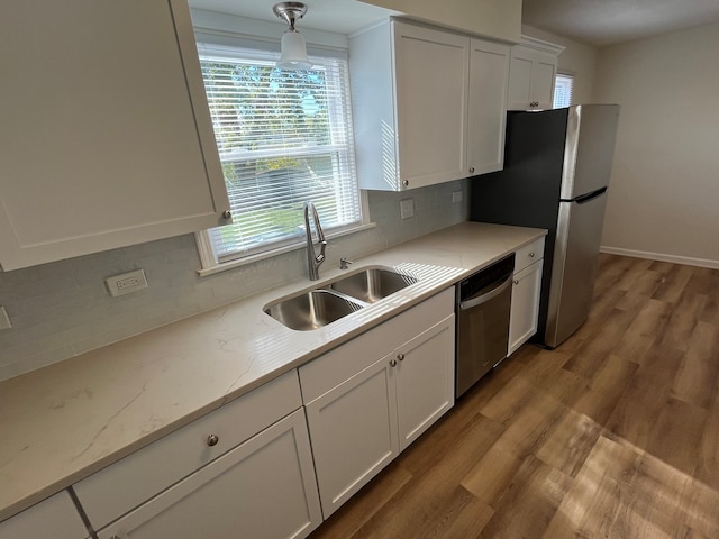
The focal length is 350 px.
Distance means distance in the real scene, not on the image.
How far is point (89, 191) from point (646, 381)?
2.99 m

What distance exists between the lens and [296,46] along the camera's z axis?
1.35m

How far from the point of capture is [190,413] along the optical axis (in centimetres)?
94

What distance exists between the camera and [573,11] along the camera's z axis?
8.93ft

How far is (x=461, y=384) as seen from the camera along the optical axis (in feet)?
6.65

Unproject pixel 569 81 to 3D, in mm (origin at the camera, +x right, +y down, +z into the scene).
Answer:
(2249, -2020, 3799)

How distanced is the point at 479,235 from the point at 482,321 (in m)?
0.69

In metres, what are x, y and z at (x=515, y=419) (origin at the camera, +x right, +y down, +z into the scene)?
(0.88, 0.85, 2.01)

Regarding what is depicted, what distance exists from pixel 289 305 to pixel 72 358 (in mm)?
818

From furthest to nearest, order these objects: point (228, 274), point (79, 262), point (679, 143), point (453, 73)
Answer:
point (679, 143)
point (453, 73)
point (228, 274)
point (79, 262)

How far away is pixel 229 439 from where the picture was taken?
1.05m

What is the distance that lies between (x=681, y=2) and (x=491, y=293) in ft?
9.18

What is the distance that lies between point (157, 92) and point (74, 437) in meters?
0.94

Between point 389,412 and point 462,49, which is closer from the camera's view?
point 389,412

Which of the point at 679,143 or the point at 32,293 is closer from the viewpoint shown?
the point at 32,293

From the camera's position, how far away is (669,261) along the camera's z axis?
13.5 ft

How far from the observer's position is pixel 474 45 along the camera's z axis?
195cm

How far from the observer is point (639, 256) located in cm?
430

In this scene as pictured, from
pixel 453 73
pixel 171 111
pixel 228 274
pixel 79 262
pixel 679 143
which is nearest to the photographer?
pixel 171 111

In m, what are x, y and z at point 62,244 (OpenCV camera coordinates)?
(-0.77, -0.07, 0.92)

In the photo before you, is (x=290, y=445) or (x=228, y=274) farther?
(x=228, y=274)

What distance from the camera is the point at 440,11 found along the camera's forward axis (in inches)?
65.6

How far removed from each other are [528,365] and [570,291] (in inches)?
24.1
